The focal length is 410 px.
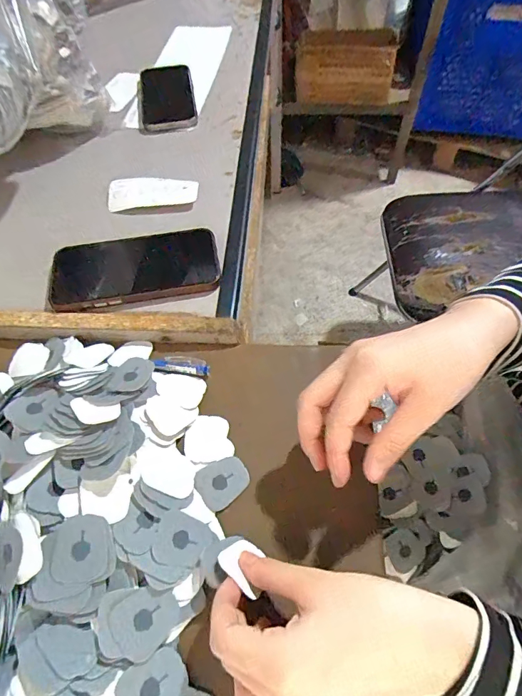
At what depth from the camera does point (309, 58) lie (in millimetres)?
1220

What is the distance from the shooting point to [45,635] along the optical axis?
0.818ft

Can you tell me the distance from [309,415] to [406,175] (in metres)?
1.597

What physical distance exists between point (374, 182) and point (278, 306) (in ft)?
2.363

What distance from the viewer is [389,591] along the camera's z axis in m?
0.230

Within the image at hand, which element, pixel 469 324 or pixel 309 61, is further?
pixel 309 61

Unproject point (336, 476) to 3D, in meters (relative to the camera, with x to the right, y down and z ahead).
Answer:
(0.048, 0.082, 0.263)

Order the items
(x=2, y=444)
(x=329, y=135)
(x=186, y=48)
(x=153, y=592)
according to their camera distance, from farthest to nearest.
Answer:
(x=329, y=135) > (x=186, y=48) > (x=2, y=444) > (x=153, y=592)

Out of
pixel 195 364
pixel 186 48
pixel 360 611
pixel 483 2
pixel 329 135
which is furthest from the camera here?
pixel 329 135

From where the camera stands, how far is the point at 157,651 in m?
0.253

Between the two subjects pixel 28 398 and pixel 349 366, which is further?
pixel 28 398

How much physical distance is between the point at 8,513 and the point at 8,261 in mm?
291

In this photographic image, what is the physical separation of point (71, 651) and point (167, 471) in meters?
0.118

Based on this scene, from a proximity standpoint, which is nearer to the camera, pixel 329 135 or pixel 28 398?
pixel 28 398

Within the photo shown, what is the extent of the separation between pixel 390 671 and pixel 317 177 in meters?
1.678

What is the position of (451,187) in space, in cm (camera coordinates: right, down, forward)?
(74.8, -62.7, 162.1)

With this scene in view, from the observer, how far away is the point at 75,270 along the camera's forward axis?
1.396 ft

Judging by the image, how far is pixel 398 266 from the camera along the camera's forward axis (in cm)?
88.1

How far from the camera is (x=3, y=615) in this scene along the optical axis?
25.0cm

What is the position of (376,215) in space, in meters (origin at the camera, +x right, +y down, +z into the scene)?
(0.431, -0.492, 1.539)

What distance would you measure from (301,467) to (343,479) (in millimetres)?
56

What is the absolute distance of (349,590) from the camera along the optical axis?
0.232 m

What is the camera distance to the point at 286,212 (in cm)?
156.2
